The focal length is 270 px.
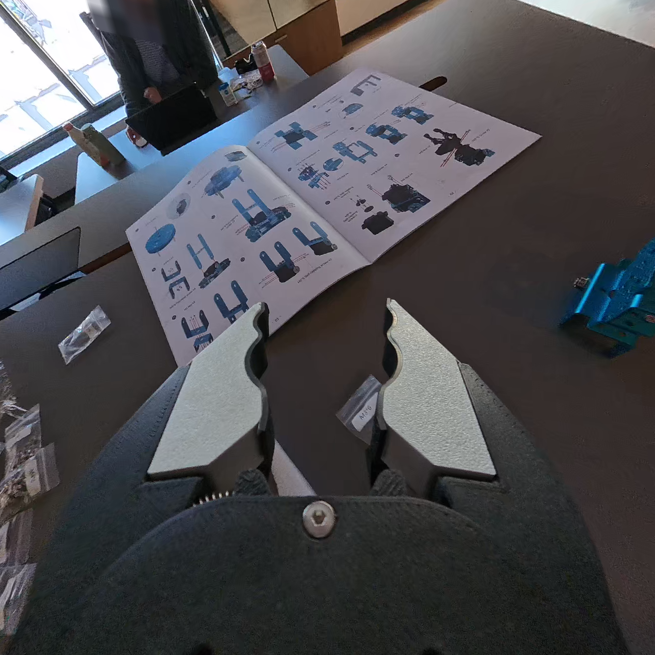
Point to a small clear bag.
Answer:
[361, 407]

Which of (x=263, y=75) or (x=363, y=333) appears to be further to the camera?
(x=263, y=75)

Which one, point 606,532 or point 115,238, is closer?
point 606,532

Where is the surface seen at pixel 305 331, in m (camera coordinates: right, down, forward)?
(-0.020, 0.004, 0.246)

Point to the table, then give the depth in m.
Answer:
(587, 430), 0.169 m

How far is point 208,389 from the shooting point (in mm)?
83

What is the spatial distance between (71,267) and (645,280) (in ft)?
1.860

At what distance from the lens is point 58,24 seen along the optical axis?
205.9cm

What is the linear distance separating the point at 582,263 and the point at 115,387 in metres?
0.425

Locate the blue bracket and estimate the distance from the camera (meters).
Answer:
(616,301), 0.160 meters

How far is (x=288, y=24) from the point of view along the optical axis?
2.023 metres

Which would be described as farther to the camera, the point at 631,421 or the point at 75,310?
the point at 75,310

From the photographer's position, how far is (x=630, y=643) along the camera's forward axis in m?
0.131

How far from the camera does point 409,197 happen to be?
27.7cm

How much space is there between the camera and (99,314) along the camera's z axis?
0.320m

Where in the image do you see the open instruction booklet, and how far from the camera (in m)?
(319,198), 0.307 m

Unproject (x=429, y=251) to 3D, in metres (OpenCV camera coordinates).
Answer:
(0.092, -0.069, 0.248)

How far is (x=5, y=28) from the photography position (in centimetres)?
198.3

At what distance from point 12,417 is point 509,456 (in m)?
0.442

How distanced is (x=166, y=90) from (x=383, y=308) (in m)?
1.916

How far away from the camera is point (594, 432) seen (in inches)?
6.58
